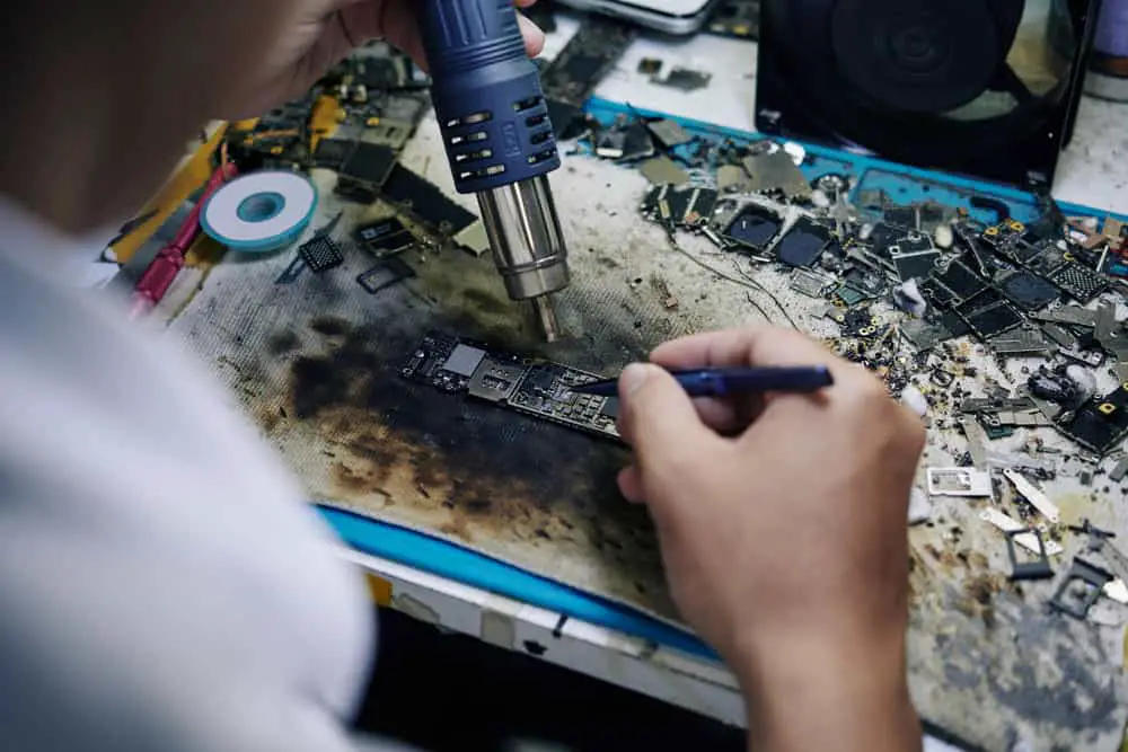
The direct distance between the pink tool handle at 175,250 and the scattered electronic component at 513,382 works out to 18.2 centimetres.
The segment joining pixel 895,518 and the white plastic piece at 260,211 has a length of 35.2 centimetres.
Of the white plastic piece at 260,211 and pixel 1005,522, the one sitting further away is the white plastic piece at 260,211.
The depth of the scattered electronic component at 513,382 is 63.6 centimetres.
As for pixel 895,518 and pixel 917,25, the farther away is pixel 917,25.
The distance between the camera and the pink tool handle at 175,250 comes out to 69.6 centimetres.
A straight line from pixel 917,25 to pixel 1005,522 would be 24.7 centimetres long.
